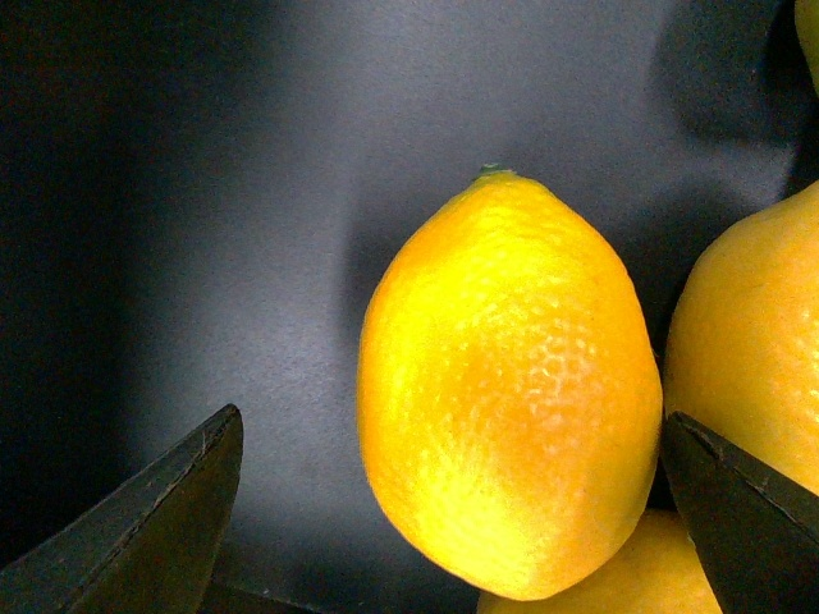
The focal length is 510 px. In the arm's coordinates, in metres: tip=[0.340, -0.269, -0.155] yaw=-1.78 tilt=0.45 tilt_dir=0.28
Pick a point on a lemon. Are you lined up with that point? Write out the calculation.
Lemon: at (512, 371)
Where the gripper would land: (449, 427)
Offset right in the image ≈ 0.011 m
Offset up in the image ≈ 0.016 m
Image right, in the arm's axes = (cos(yaw), sin(yaw)) = (cos(-1.78), sin(-1.78)) = (-0.208, -0.978)
Image up, in the arm's axes = (-sin(yaw), cos(yaw)) = (0.978, -0.208)
Move = offset right * image right + offset up * image up = 0.011 * (-0.208, -0.978) + 0.016 * (0.978, -0.208) = (0.013, -0.014) m
Goal = tip + move = (0.340, -0.269) + (0.013, -0.014) = (0.353, -0.283) m
Distance to move = sqrt(0.013^2 + (-0.014)^2) = 0.019 m
Lined up (within 0.02 m)? 0.019 < 0.02, so yes
